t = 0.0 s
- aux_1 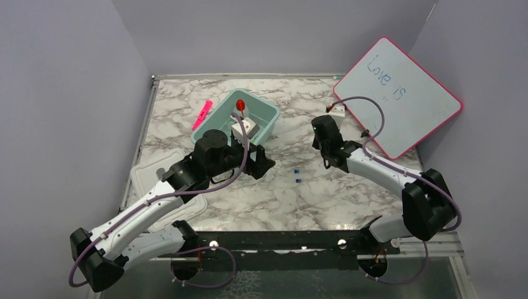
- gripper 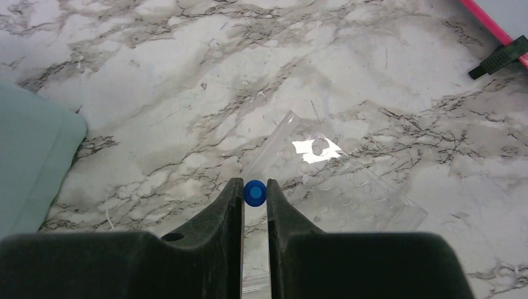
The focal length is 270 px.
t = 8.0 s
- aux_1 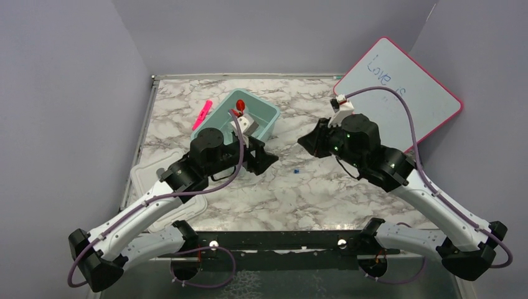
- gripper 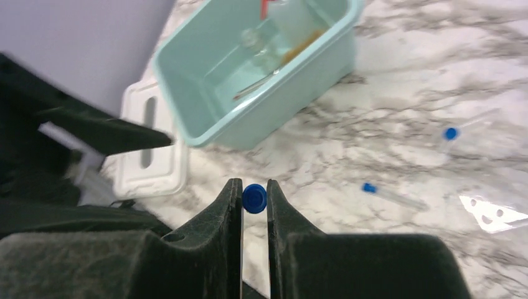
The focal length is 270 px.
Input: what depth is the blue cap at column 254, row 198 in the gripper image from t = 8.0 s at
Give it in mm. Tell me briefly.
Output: About 129 millimeters.
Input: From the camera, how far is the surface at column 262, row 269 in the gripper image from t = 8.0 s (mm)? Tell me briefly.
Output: Close to 440 millimeters.
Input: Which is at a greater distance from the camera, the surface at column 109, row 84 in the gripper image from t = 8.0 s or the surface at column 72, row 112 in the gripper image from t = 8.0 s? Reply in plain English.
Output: Probably the surface at column 109, row 84 in the gripper image from t = 8.0 s.
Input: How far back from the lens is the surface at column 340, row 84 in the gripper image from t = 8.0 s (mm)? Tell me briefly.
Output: 448 millimeters, roughly.
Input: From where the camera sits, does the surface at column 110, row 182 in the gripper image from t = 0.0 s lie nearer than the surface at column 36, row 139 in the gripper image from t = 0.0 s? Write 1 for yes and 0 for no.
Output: 0
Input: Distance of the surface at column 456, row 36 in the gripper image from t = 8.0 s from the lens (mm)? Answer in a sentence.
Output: It's 385 millimeters away.
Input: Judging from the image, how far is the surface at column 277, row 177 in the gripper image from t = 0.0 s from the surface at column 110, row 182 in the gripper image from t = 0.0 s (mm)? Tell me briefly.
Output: 164 millimeters
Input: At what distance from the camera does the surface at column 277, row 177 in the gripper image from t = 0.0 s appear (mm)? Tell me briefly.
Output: Approximately 250 millimeters.
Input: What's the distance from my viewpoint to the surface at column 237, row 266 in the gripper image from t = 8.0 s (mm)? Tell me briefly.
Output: About 102 millimeters from the camera.
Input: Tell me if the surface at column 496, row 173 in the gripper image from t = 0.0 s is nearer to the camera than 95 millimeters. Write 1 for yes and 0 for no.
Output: 0
